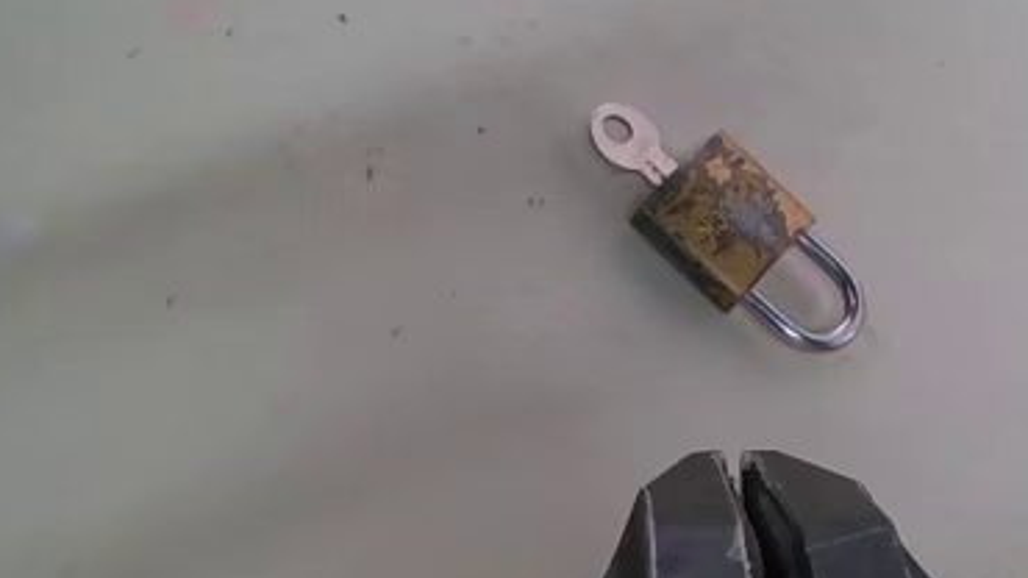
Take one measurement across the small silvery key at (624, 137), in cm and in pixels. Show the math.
Physical size ≈ 1.6 cm
Opposite edges: (596, 109), (665, 177)
Apparent size = √((665 - 596)² + (177 - 109)²) = 97 px
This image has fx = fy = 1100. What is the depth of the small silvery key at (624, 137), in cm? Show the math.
Distance = focal length · physical size / apparent size = 1100 · 1.6 / 97 = 18.1 cm
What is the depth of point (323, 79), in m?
0.17
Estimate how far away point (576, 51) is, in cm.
18.6
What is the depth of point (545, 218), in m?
0.17
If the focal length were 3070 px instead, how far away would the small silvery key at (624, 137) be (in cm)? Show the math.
Distance = focal length · physical size / apparent size = 3070 · 1.6 / 97 = 50.6 cm
